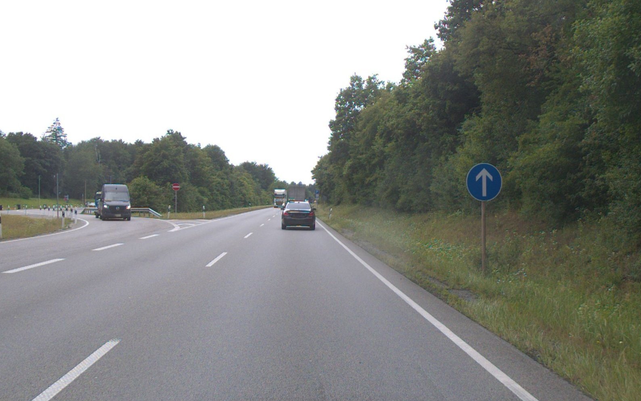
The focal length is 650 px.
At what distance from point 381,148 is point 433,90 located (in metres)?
13.7

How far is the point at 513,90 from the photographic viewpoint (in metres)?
25.1

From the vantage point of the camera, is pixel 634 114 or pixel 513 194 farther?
pixel 513 194

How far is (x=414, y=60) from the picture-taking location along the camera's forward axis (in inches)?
2030

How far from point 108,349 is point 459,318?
169 inches

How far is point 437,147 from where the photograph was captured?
32986 mm

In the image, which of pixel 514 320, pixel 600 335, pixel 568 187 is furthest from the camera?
pixel 568 187

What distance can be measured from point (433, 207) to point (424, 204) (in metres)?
1.34

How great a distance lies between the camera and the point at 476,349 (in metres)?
6.63

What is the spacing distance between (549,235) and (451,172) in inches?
492

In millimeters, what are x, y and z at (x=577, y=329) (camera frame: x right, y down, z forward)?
(2984, 1421, 7637)

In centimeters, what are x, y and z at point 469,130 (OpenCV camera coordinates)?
(681, -304, 2994)

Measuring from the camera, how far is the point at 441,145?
3251 cm

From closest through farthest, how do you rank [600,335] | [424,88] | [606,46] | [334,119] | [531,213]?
[600,335], [606,46], [531,213], [424,88], [334,119]

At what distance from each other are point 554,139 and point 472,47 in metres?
5.97

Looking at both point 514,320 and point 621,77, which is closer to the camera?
point 514,320

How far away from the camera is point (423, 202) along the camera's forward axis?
35814 millimetres

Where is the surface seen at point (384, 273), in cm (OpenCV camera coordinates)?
(132, 143, 1345)

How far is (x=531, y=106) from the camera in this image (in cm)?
2490

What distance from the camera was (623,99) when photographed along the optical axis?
12.7 m

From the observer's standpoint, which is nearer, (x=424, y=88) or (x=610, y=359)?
(x=610, y=359)

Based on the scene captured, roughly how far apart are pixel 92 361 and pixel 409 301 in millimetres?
5090

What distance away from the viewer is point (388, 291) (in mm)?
10865
